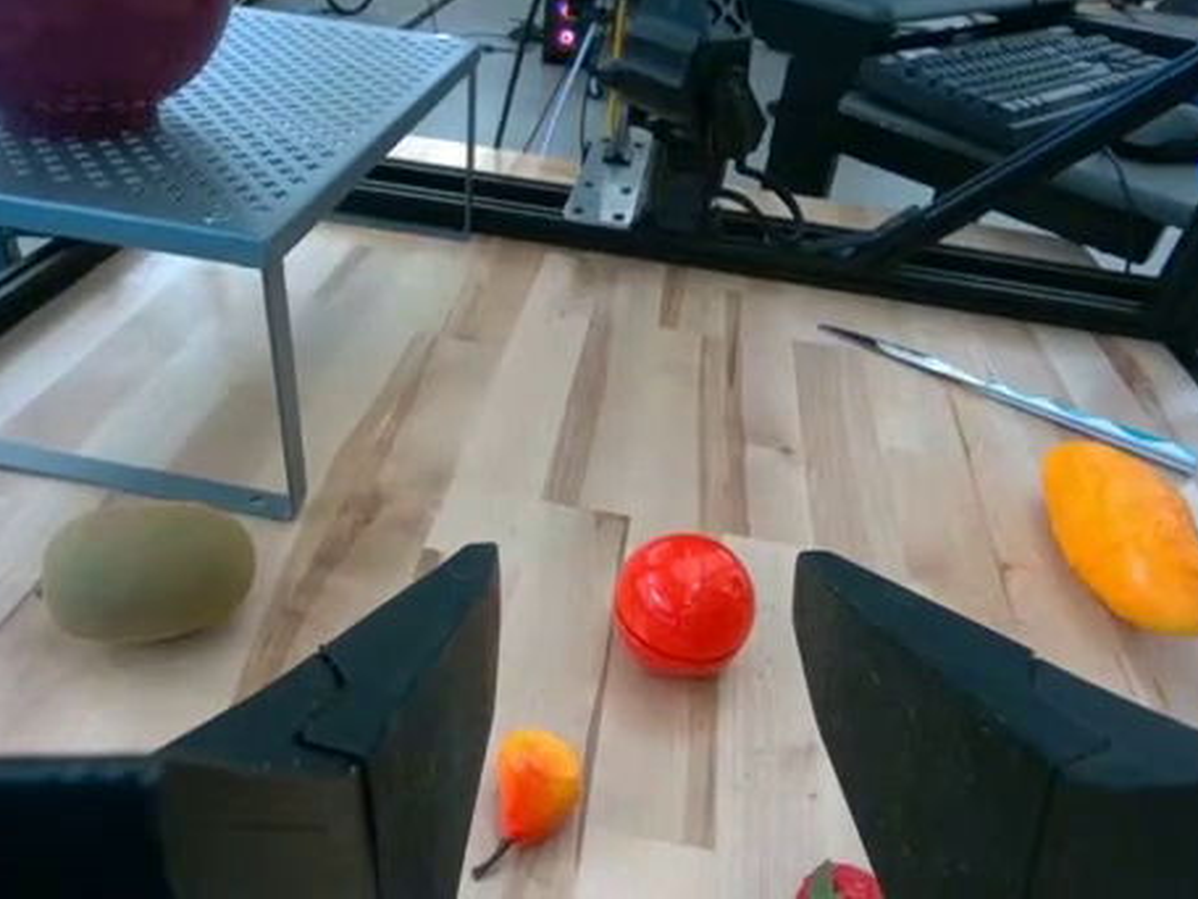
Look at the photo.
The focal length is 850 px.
Which half of the photo could you skip when looking for the brown kiwi, right or left? Answer in JSON.
Answer:
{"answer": "right"}
To slide the red ball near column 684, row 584 until it touches the brown kiwi, which way, left or right, must the red ball be pushed as seen in the image? Answer in JSON.
Answer:
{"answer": "left"}
